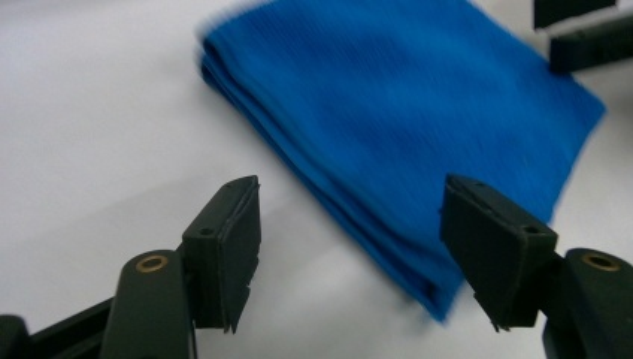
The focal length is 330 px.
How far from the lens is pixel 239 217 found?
76 millimetres

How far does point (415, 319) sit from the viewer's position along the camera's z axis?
12.6 centimetres

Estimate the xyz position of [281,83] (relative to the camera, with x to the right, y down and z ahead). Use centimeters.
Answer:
(-1.6, -4.3, 14.3)

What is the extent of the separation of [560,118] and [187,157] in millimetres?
184

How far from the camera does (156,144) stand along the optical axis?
0.423ft

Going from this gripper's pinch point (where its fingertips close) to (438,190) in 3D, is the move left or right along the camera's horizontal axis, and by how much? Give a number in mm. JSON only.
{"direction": "right", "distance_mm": 39}

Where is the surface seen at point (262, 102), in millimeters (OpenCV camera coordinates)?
(-23, -33, 138)

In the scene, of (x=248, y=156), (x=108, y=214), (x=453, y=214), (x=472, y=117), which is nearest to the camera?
(x=453, y=214)

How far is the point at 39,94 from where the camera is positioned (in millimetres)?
126

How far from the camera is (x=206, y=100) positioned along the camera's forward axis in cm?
14.2

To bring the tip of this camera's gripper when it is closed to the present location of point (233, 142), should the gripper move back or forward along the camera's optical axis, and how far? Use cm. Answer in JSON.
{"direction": "forward", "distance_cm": 2.4}

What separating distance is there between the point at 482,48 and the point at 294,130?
0.12m

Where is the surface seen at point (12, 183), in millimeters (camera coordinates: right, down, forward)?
(-106, 1, 112)

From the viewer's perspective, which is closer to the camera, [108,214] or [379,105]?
[108,214]

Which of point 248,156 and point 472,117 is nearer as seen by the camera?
point 248,156

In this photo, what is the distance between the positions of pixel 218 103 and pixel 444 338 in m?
0.13

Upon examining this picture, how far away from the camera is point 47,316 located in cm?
10.0

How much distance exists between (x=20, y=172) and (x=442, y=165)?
0.16m

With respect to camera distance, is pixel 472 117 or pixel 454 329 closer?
pixel 454 329

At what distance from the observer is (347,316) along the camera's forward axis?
12.0 cm

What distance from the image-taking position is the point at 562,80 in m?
0.17

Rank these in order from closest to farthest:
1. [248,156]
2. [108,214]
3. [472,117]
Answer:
1. [108,214]
2. [248,156]
3. [472,117]

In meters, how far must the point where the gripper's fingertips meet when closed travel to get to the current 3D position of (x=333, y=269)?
0.03

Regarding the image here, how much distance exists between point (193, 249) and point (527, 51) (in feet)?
0.66

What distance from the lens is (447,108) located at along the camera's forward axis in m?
0.15

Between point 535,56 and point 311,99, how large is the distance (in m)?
0.13

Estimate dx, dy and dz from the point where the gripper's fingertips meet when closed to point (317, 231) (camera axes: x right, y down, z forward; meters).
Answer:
(-0.009, 0.013, 0.017)
